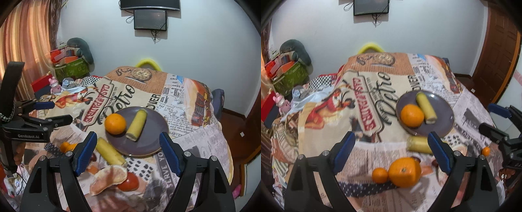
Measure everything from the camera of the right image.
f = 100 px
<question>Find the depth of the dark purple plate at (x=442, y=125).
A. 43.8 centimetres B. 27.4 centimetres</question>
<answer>B</answer>
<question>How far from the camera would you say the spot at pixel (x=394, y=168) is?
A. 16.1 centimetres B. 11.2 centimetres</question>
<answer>A</answer>
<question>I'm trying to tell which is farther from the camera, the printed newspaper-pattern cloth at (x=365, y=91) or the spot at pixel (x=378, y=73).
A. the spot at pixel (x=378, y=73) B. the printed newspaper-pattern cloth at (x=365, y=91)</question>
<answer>A</answer>
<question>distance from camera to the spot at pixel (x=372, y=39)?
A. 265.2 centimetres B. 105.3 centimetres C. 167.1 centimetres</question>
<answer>B</answer>
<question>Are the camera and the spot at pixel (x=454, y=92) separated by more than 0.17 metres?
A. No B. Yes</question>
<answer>B</answer>
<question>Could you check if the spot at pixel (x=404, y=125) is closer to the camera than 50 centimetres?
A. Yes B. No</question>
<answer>A</answer>
